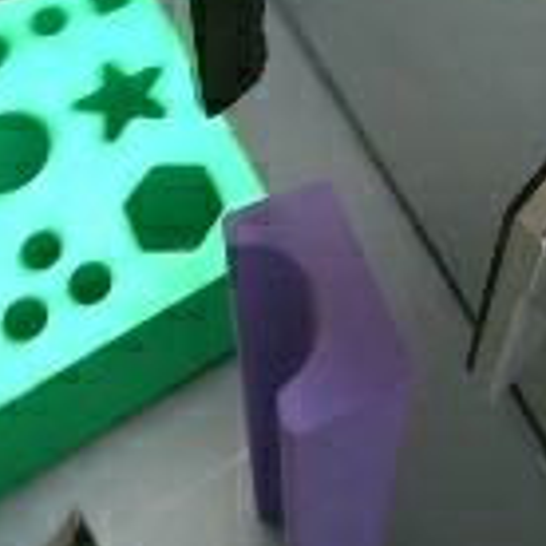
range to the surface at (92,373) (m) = 0.293
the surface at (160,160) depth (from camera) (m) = 0.341
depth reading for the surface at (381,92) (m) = 0.402
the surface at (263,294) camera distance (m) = 0.190
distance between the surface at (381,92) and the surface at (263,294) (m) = 0.243
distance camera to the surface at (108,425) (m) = 0.319
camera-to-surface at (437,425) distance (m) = 0.311
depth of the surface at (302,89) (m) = 0.444
